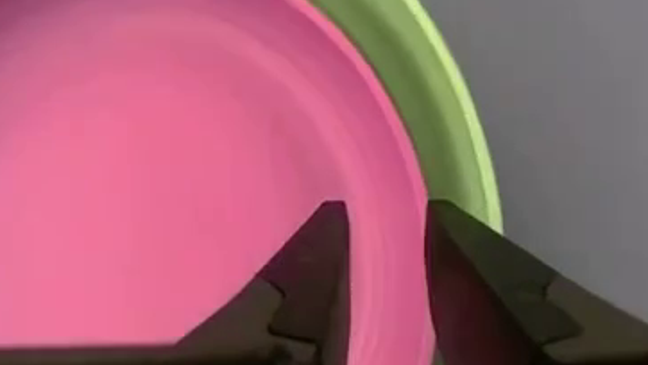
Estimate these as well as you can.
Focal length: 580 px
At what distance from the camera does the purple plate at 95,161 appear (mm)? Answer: 191 millimetres.
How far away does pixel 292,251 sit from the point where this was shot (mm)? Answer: 84 millimetres.
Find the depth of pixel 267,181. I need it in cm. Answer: 17.7 centimetres.
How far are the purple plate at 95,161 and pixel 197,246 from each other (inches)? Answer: 1.8 inches.
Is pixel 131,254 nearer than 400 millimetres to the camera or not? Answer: Yes.
